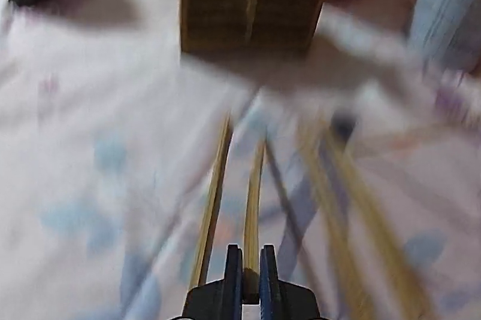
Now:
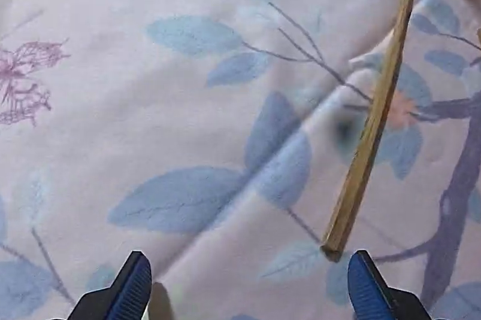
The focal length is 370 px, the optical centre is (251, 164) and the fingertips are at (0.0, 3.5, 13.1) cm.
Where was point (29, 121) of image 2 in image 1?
out of view
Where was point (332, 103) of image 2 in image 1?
[170, 244]
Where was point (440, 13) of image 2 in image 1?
[260, 125]
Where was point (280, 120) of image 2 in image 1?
[137, 268]
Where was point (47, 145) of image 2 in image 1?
[1, 314]
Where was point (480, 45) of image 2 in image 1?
[298, 141]
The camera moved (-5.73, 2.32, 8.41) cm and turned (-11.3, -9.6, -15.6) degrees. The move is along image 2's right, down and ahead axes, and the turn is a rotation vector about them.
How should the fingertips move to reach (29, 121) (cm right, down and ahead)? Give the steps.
In image 1: out of view, so can't triangulate
Estimated depth ≈ 14.3 cm
Right of the camera ≈ -9.9 cm
Down from the camera ≈ -1.9 cm
Offset = (right, down, depth) - fingertips = (-9.9, -1.9, 14.3) - (0.0, 3.5, 13.1) = (-9.9, -5.4, 1.2) cm
Is that point where the fingertips would close? no
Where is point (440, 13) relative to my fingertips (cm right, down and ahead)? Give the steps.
In image 1: (260, 125)
Lens distortion: too large to triangulate
Estimated depth ≈ 21.8 cm
Right of the camera ≈ 13.2 cm
Down from the camera ≈ -10.6 cm
Offset = (right, down, depth) - fingertips = (13.2, -10.6, 21.8) - (0.0, 3.5, 13.1) = (13.2, -14.1, 8.7) cm
Is that point where the fingertips would close? no
